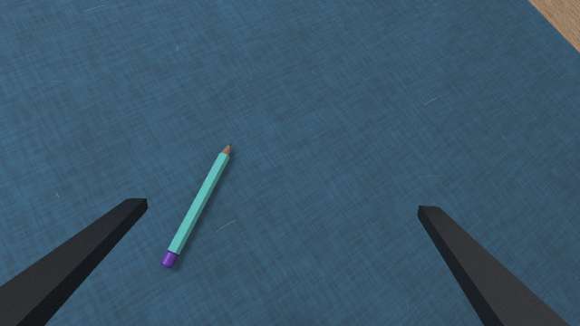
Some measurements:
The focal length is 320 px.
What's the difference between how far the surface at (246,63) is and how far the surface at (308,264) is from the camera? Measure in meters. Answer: Approximately 0.046 m
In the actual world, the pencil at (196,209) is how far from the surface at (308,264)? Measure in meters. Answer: Approximately 0.083 m
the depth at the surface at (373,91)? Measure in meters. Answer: Approximately 0.272 m
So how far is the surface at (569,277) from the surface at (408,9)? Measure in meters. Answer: Approximately 0.268 m
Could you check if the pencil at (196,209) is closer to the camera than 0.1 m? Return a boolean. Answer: False
